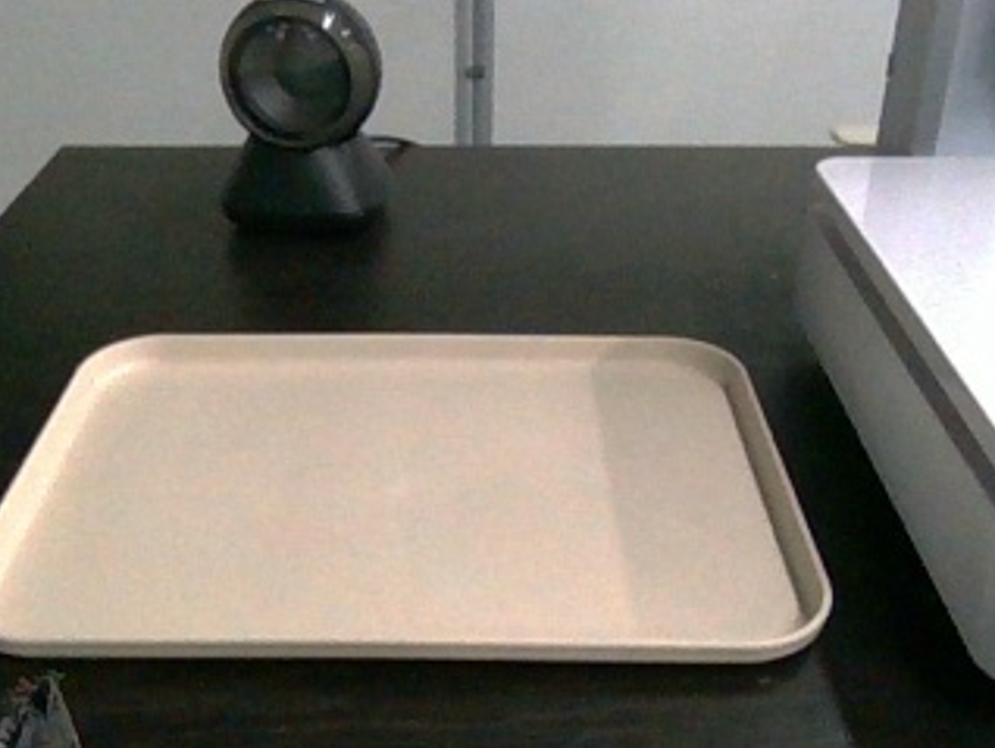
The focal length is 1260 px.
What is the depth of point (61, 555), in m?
0.47
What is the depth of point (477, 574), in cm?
45.6
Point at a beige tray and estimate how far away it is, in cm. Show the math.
Pixel: (223, 496)
Endpoints: (8, 493), (794, 501)
Apparent span = √((794 − 8)² + (501 − 493)²) = 786 px
Real span ≈ 29.9 cm
Depth = focal length × real span / apparent span = 1260 × 29.9 / 786 = 47.9 cm
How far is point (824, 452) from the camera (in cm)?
52.5
